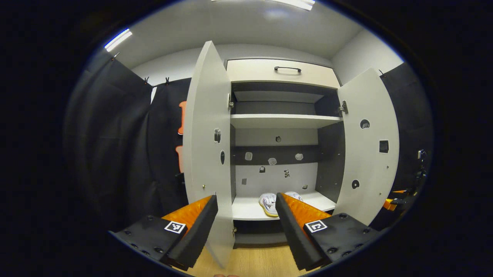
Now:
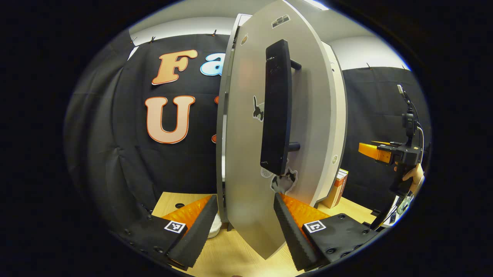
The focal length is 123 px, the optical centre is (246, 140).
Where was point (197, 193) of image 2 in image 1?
hidden
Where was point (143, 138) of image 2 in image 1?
[177, 175]
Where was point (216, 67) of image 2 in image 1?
hidden
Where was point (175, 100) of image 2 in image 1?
hidden
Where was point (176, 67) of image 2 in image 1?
hidden
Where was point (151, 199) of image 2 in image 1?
hidden
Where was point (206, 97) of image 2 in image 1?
hidden
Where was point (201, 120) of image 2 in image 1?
hidden
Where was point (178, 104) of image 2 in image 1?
hidden
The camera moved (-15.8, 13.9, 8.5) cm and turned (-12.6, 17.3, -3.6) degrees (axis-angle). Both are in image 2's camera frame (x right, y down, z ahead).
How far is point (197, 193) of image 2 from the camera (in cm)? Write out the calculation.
Match in image 1: hidden, so can't triangulate
Estimated depth ≈ 75.9 cm
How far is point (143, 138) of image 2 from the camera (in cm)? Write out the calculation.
Match in image 1: (177, 175)
Lens distortion: too large to triangulate
Estimated depth ≈ 58.0 cm
